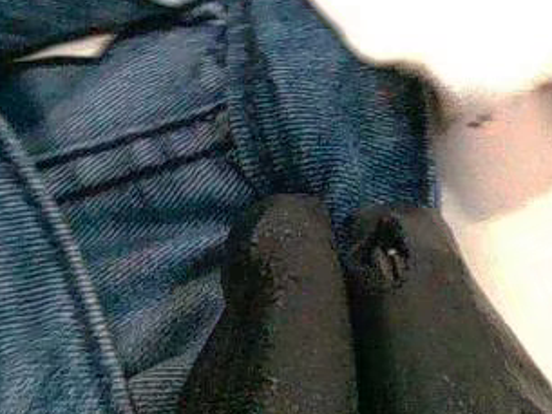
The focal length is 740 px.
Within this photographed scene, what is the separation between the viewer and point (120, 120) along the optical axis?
0.373 feet

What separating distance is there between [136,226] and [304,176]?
0.094 ft

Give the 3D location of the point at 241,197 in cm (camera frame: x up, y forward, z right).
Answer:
(0.1, 11.6, -0.5)

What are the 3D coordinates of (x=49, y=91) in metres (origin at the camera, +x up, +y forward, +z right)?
(0.019, 0.118, -0.036)

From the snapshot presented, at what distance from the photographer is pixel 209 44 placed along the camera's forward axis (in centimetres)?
11.5

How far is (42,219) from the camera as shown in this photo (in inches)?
4.58

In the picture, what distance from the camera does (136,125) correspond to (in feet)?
0.371

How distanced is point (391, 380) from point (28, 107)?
0.262 ft

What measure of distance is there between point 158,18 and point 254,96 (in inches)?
0.88

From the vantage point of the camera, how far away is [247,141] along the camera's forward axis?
11.2cm

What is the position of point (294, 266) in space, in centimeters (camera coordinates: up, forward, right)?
(-0.6, 7.3, 0.2)

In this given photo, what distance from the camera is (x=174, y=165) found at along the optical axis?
0.124 metres

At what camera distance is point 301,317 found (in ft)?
0.218

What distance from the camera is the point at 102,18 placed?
0.119 meters

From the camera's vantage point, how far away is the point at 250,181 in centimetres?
11.4
